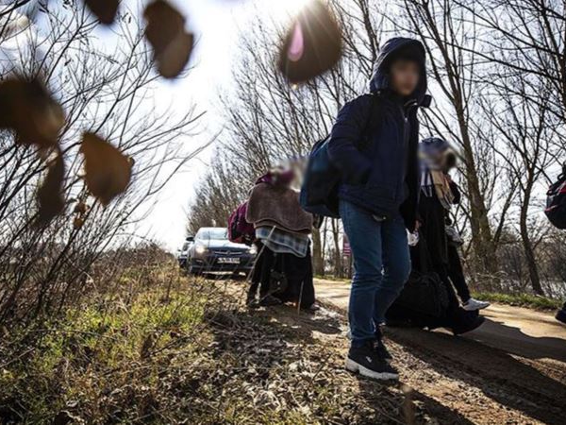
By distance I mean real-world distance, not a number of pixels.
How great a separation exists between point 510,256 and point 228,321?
2418 centimetres

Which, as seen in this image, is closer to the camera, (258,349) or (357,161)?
(357,161)

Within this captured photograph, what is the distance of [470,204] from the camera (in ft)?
34.7

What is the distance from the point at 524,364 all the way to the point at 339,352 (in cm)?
116

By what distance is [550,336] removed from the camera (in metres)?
3.33

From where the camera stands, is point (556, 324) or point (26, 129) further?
point (556, 324)

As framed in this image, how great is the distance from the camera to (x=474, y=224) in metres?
10.2

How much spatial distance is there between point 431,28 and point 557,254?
55.1 ft

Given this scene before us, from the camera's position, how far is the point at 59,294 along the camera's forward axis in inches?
145

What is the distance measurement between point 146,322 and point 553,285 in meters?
25.6

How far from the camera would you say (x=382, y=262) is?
95.1 inches

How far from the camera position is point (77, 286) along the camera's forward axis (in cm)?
381

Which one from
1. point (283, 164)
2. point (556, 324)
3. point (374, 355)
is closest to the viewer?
point (374, 355)

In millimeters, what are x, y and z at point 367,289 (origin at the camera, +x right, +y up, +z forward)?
(466, -423, 2308)

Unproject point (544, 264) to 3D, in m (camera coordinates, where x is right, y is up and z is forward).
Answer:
(16.04, -3.20, 25.38)

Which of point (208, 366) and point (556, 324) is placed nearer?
point (208, 366)

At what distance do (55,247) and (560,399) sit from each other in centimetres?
352

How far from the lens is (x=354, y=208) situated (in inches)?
90.5

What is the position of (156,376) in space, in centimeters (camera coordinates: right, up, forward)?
(-66, -86, 223)

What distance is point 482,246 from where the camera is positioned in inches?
394

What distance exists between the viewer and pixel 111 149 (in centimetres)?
320

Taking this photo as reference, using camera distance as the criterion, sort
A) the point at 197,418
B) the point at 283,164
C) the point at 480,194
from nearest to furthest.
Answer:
the point at 197,418 < the point at 283,164 < the point at 480,194

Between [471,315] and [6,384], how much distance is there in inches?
122
